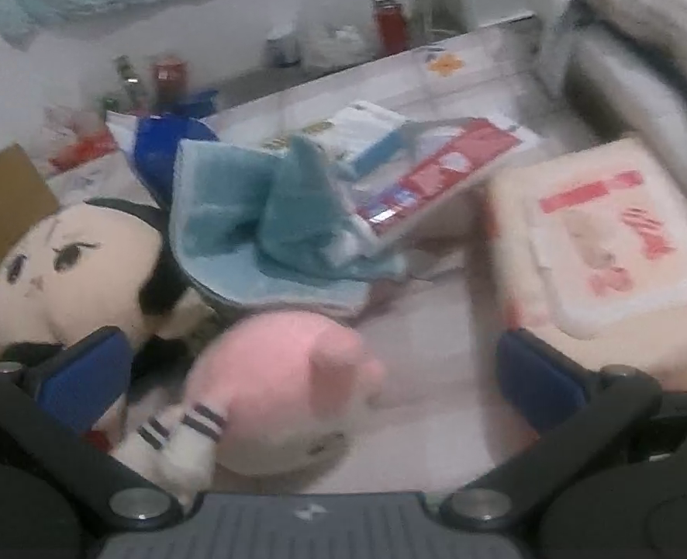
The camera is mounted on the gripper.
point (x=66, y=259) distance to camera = 30.2 centimeters
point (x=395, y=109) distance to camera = 51.6 centimeters
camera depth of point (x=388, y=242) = 32.8 centimeters
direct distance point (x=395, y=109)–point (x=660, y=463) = 48.1 centimeters
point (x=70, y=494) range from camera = 6.7 centimeters
